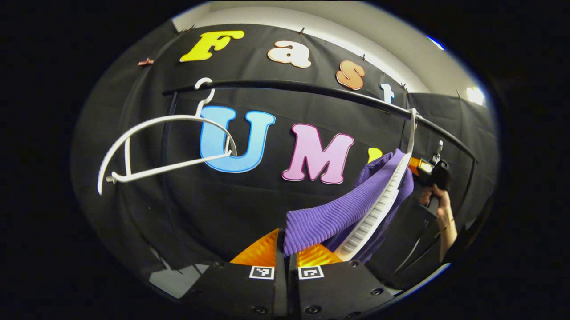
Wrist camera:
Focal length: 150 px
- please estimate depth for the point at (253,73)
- 520 mm
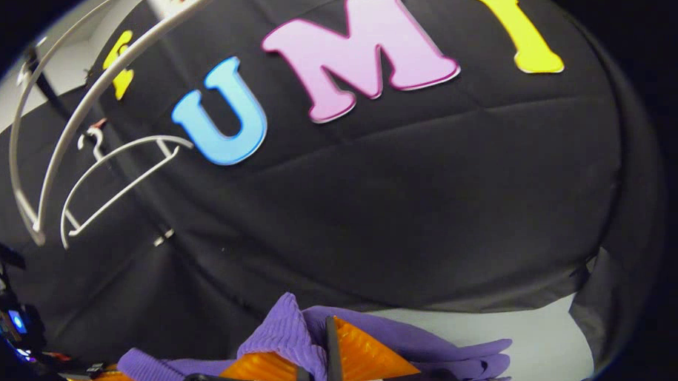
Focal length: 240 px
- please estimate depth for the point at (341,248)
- 705 mm
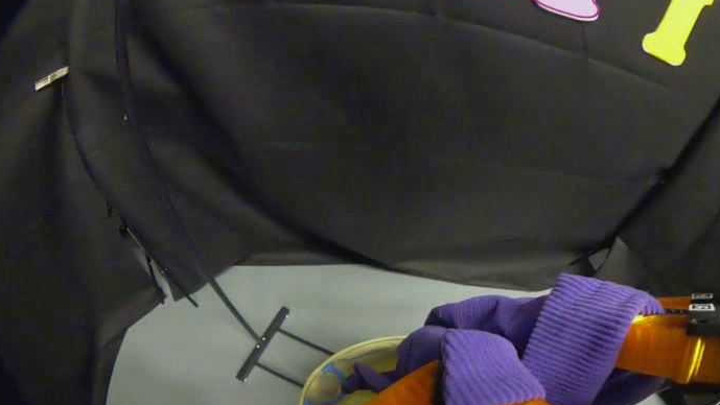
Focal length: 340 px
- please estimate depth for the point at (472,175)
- 761 mm
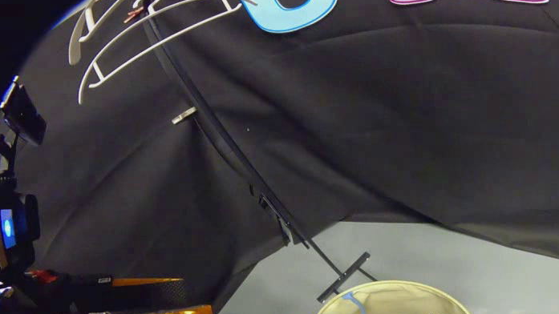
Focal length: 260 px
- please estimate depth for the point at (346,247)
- 1042 mm
